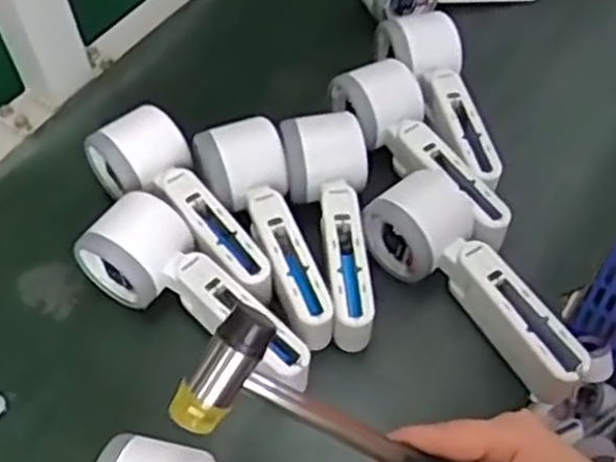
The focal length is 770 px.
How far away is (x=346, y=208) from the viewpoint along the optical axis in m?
0.494

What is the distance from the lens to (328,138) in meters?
0.530

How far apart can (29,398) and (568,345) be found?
0.323 metres

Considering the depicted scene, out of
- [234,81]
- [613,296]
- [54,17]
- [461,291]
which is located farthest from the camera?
[613,296]

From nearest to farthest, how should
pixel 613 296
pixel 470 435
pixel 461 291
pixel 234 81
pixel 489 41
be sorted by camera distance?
pixel 470 435 < pixel 461 291 < pixel 234 81 < pixel 489 41 < pixel 613 296

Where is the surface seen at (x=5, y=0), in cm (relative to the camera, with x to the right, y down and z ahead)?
(-20.5, -15.6, 53.2)

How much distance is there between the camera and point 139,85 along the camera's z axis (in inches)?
23.80

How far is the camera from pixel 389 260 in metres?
0.509

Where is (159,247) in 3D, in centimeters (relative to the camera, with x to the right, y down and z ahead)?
(-9.2, 1.0, 48.7)

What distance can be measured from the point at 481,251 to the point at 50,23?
0.344m

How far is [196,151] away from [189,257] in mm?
91

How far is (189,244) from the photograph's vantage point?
489mm

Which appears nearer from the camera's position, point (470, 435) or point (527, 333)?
point (470, 435)

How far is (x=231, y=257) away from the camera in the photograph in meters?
0.478

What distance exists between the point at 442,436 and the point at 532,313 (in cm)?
10.4

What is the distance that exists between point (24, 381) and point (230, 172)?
182mm

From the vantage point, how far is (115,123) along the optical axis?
0.521 metres

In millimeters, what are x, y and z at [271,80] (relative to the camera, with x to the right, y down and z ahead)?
(-29, -122, 627)

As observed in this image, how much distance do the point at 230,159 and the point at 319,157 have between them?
0.060m

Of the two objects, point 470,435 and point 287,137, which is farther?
point 287,137

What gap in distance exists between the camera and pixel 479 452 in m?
0.386

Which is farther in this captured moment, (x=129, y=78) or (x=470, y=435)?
(x=129, y=78)

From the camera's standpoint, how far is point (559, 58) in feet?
2.423
